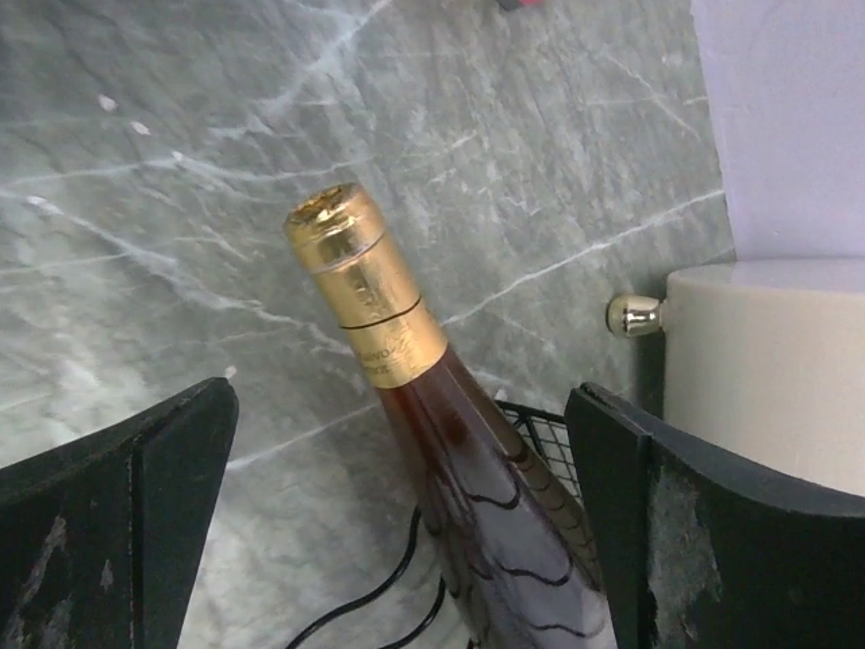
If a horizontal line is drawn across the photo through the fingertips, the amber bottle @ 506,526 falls below it.
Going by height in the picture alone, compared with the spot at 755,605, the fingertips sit higher.
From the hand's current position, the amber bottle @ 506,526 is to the right.
